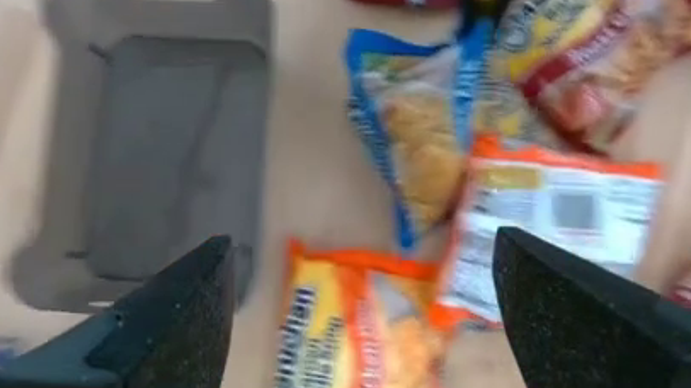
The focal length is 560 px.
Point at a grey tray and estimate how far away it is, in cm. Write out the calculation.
Position in the image: (164, 34)
Endpoints: (52, 135), (262, 154)
Apparent size = sqrt((262 - 52)**2 + (154 - 135)**2) = 211 px
True size ~ 14.8 cm
Distance = focal length * true size / apparent size = 560 * 14.8 / 211 = 39.3 cm
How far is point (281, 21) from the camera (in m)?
0.402
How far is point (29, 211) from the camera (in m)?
0.390
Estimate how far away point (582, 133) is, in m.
0.360
